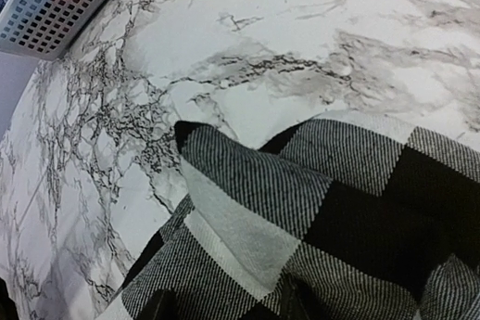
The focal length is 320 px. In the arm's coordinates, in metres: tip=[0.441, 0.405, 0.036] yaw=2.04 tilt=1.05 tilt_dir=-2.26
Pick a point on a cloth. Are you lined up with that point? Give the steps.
Cloth: pixel (401, 226)
Spot straight below the gripper: (227, 303)
Gap right in the image ≈ 0.055 m
Gap up in the image ≈ 0.017 m
Image right, in the arm's axes = (cos(yaw), sin(yaw)) = (cos(2.04), sin(2.04)) = (-0.452, 0.892)
Image up, in the arm's axes = (-sin(yaw), cos(yaw)) = (-0.892, -0.452)
Move = gap right * image right + gap up * image up = 0.055 * (-0.452, 0.892) + 0.017 * (-0.892, -0.452) = (-0.040, 0.041) m
Goal = tip + move = (0.441, 0.405) + (-0.040, 0.041) = (0.401, 0.446) m
Length of the move = sqrt((-0.040)^2 + 0.041^2) = 0.057 m
Lined up (within 0.02 m)? 0.057 >= 0.02, so no
